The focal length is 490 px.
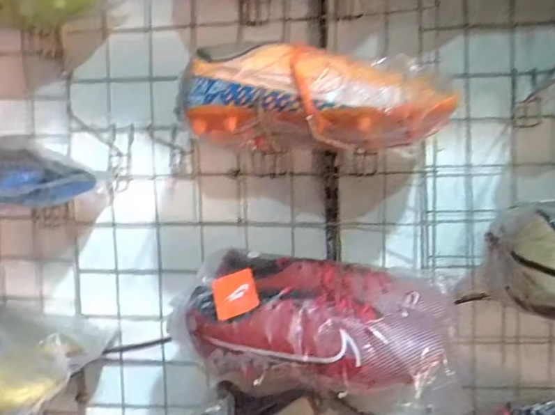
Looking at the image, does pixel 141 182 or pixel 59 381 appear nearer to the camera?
pixel 59 381

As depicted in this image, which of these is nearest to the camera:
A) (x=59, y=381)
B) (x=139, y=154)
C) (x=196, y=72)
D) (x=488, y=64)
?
(x=196, y=72)

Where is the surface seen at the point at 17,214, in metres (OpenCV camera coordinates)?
(-0.334, 0.008, 0.625)

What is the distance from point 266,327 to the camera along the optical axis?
42.7 cm

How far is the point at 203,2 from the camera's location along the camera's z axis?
1.889ft

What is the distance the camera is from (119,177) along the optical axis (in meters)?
0.605

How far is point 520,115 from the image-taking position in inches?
21.26

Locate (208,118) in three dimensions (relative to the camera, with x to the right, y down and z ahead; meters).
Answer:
(-0.061, -0.079, 0.432)

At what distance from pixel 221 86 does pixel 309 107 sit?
8.4cm

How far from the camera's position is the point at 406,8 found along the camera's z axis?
533mm

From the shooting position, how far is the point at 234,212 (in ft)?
1.953

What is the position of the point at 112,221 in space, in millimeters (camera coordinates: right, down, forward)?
(-208, 18, 615)

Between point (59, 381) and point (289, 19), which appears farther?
point (289, 19)

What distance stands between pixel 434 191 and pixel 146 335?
1.298 ft

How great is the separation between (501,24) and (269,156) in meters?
0.291

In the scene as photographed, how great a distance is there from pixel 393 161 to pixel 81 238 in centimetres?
39.8

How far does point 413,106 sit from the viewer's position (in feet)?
1.198

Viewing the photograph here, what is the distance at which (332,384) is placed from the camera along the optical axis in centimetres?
41.9

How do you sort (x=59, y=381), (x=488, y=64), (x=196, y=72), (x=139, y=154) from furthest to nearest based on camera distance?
(x=139, y=154)
(x=488, y=64)
(x=59, y=381)
(x=196, y=72)

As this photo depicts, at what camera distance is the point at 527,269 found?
410 millimetres

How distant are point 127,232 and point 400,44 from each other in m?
0.398

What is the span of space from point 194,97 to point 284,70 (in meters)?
0.086

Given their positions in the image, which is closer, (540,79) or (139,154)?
(540,79)
